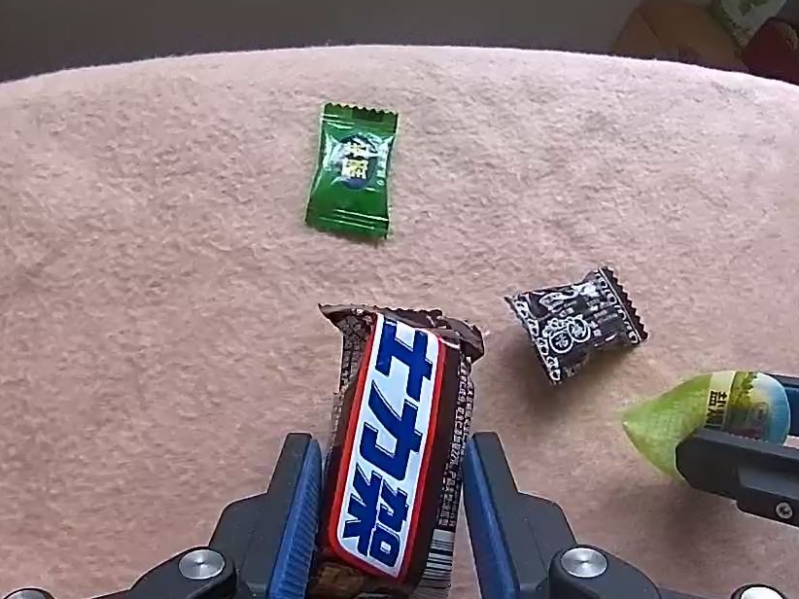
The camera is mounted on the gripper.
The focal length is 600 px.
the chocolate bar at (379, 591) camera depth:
11.0 cm.
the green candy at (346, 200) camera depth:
17.7 cm.
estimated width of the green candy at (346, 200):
2.2 cm.
